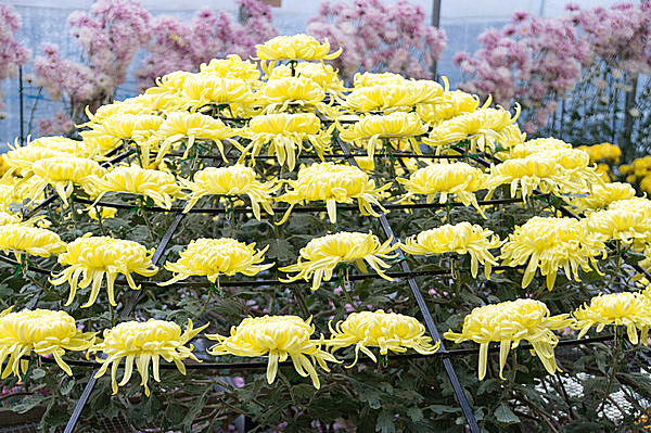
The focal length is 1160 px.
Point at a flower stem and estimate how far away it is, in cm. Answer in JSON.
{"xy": [612, 369], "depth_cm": 172.2}
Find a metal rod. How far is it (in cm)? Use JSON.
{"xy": [296, 207], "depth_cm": 174.7}
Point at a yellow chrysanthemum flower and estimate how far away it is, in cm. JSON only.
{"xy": [276, 344], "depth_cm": 149.1}
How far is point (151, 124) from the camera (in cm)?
188.1
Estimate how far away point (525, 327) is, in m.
1.56
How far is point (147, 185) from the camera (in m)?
1.72
